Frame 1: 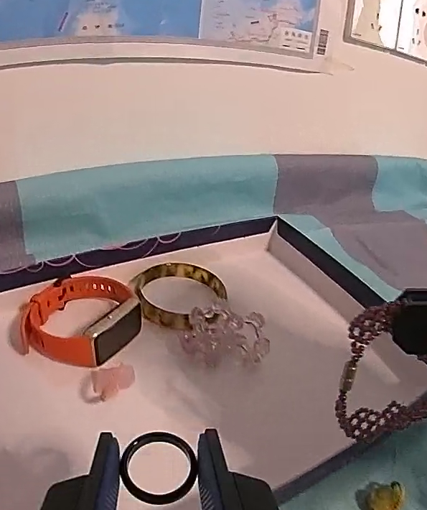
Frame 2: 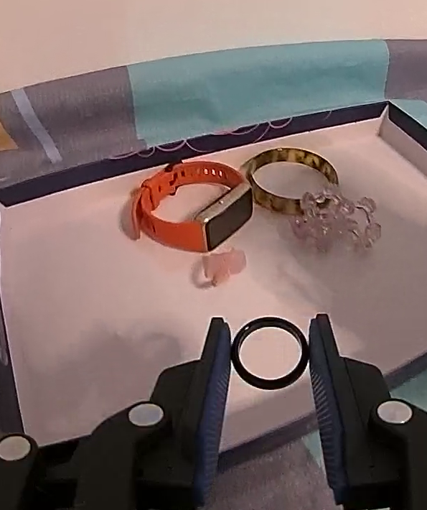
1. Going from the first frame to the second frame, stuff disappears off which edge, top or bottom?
top
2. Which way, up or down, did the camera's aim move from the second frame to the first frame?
up
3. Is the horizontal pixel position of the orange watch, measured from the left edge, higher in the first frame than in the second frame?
no
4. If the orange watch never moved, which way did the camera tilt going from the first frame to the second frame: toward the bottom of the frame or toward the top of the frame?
toward the bottom of the frame
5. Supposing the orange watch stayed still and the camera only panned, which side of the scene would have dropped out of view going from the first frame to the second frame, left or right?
right
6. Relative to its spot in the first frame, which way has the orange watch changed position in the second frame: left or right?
right
